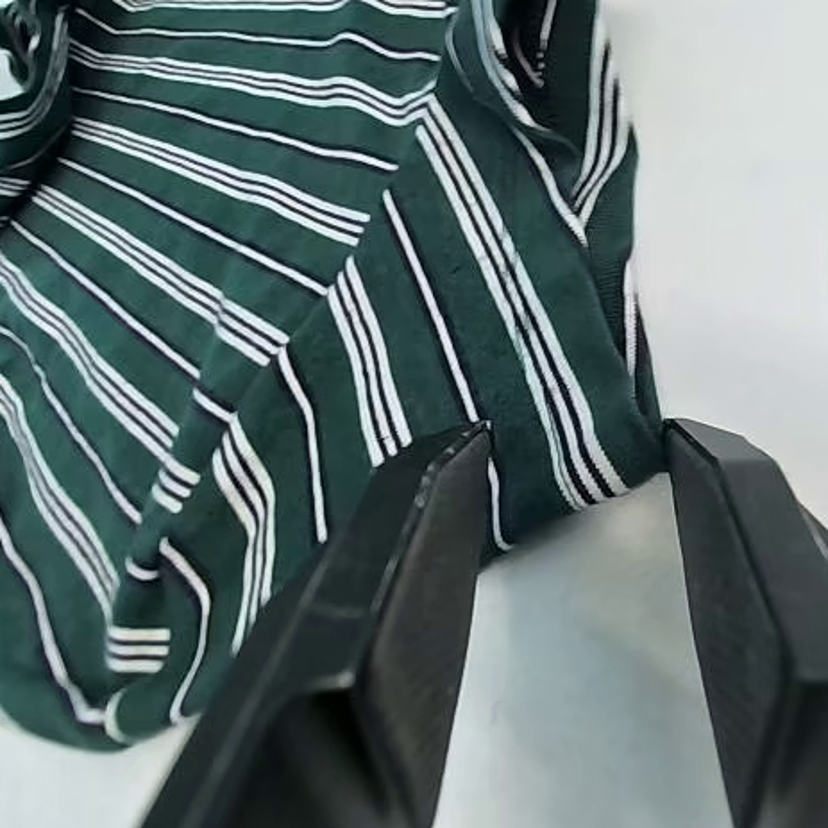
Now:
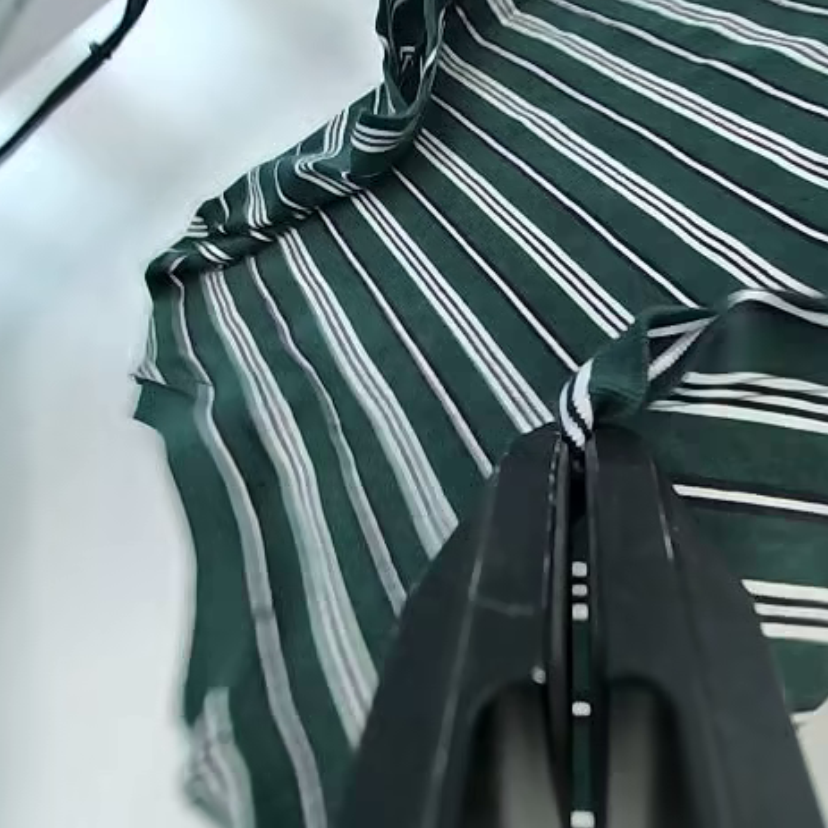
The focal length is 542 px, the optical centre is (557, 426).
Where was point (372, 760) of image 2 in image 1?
on the gripper
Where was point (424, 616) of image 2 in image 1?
on the gripper
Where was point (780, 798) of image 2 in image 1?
on the gripper
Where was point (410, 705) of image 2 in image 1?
on the gripper
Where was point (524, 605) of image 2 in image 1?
on the gripper
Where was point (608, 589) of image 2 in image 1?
on the gripper
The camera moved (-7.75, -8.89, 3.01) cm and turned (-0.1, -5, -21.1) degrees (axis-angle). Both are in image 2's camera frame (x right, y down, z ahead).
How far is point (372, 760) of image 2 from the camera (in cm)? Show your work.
In image 1: it moves with the camera, so can't triangulate
Depth: about 5.1 cm
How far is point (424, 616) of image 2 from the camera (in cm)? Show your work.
In image 1: it moves with the camera, so can't triangulate
Depth: about 5.8 cm
